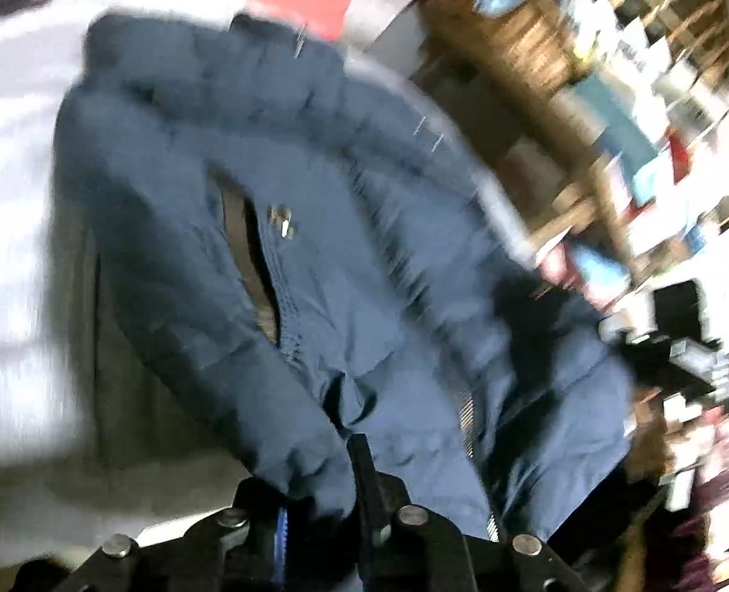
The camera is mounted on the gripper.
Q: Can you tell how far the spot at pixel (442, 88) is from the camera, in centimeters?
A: 122.8 cm
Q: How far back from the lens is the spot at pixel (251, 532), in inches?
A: 2.7 in
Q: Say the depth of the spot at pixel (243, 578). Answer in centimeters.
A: 5.4 cm
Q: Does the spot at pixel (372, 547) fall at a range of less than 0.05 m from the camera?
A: no
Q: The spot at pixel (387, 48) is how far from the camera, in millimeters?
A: 1082 mm
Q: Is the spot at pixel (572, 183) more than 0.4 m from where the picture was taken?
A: yes
